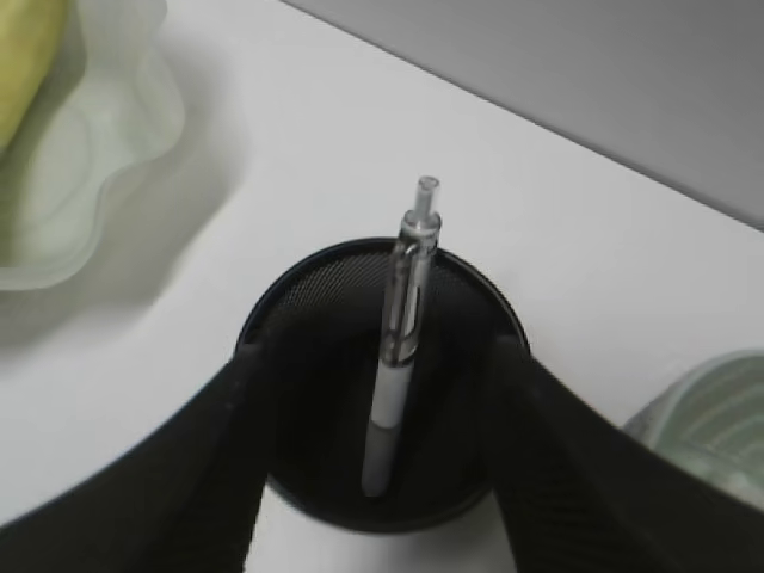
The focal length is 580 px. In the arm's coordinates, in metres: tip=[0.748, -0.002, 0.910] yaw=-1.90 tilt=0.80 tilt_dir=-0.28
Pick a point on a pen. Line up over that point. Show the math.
Pen: pixel (401, 347)
Where the gripper would land: (385, 415)
Gap right in the picture ≈ 0.005 m
Gap up in the picture ≈ 0.016 m
Picture right, in the arm's axes = (cos(yaw), sin(yaw)) = (cos(-1.90), sin(-1.90)) = (-0.323, -0.946)
Picture up, in the arm's axes = (-sin(yaw), cos(yaw)) = (0.946, -0.323)
Move = gap right * picture right + gap up * picture up = 0.005 * (-0.323, -0.946) + 0.016 * (0.946, -0.323) = (0.014, -0.010) m
New position = tip + move = (0.748, -0.002) + (0.014, -0.010) = (0.762, -0.012) m
Length of the move = sqrt(0.014^2 + (-0.010)^2) = 0.017 m
Lined up before moving (within 0.02 m)? 0.017 < 0.02, so yes
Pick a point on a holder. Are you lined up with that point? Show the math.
Holder: pixel (269, 321)
Where the gripper would land: (385, 415)
Gap right in the picture ≈ -0.035 m
Gap up in the picture ≈ 0.028 m
Picture right, in the arm's axes = (cos(yaw), sin(yaw)) = (cos(-1.90), sin(-1.90)) = (-0.323, -0.946)
Picture up, in the arm's axes = (-sin(yaw), cos(yaw)) = (0.946, -0.323)
Move = gap right * picture right + gap up * picture up = -0.035 * (-0.323, -0.946) + 0.028 * (0.946, -0.323) = (0.038, 0.024) m
New position = tip + move = (0.748, -0.002) + (0.038, 0.024) = (0.786, 0.022) m
Length of the move = sqrt(0.038^2 + 0.024^2) = 0.045 m
Lined up (within 0.02 m)? 0.045 >= 0.02, so no
